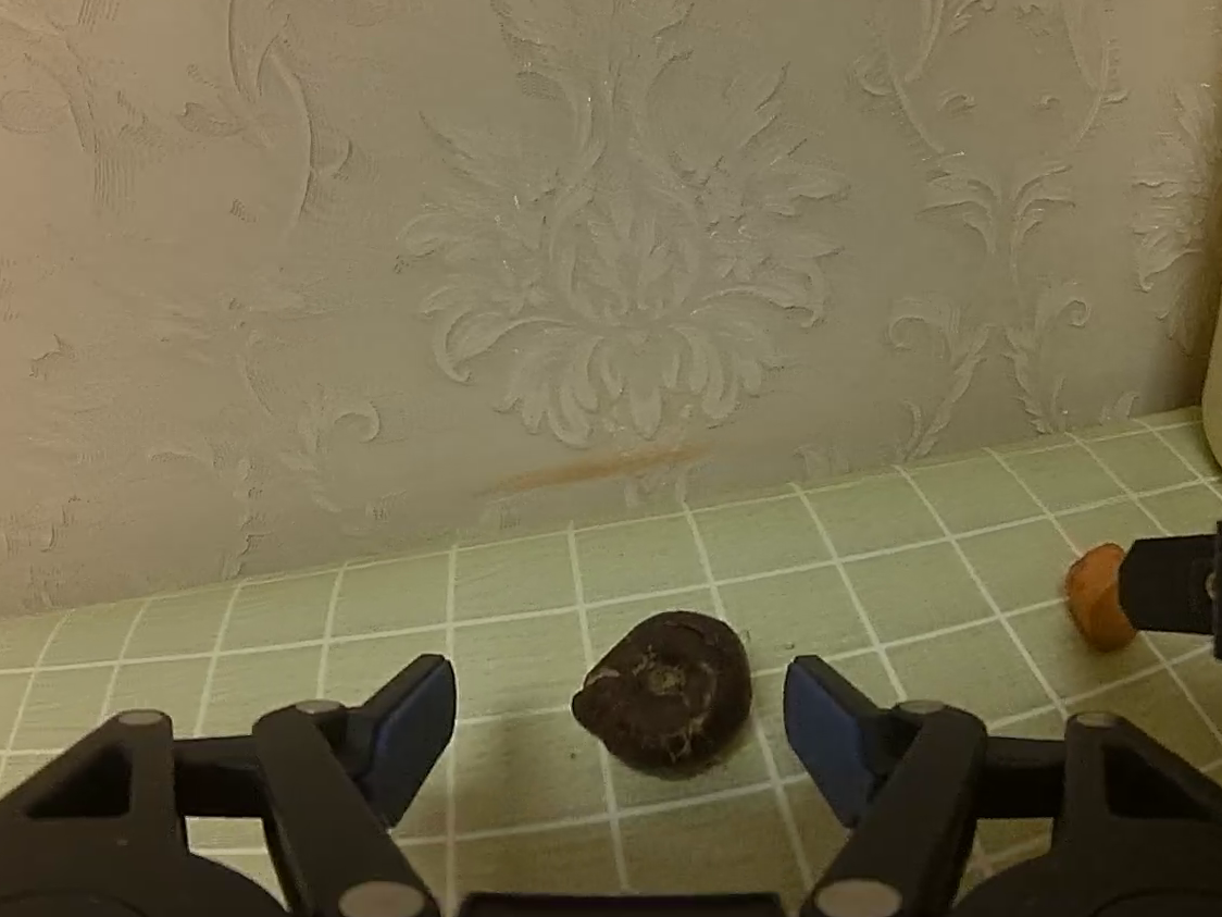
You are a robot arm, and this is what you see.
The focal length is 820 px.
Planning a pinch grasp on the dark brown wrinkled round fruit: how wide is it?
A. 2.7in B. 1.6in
B. 1.6in
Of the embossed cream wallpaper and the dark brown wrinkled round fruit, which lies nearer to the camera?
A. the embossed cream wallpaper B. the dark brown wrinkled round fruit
B. the dark brown wrinkled round fruit
